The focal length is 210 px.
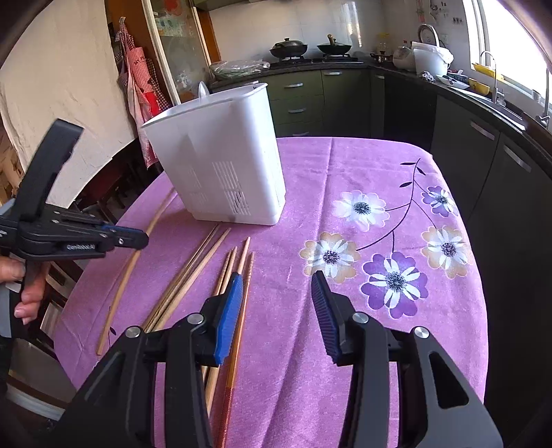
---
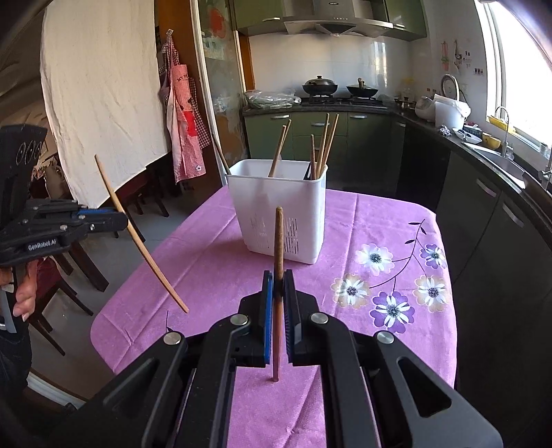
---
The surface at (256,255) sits 15.2 inches from the camera.
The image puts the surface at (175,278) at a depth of 14.1 inches.
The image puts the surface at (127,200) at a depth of 59.2 inches.
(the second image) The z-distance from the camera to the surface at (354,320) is 10.3 inches.
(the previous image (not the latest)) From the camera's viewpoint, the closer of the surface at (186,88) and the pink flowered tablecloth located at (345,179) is the pink flowered tablecloth located at (345,179).
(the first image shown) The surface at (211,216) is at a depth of 11.1 inches.
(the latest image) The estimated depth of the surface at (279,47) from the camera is 62.6 inches.
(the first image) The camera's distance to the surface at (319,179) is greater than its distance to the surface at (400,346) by 9.9 inches.
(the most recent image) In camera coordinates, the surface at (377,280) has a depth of 12.1 inches.
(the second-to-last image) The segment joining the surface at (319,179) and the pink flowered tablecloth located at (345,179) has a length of 1.5 inches.
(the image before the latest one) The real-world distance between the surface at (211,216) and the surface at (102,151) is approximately 40.1 inches.
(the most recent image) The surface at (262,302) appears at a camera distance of 3.7 inches.
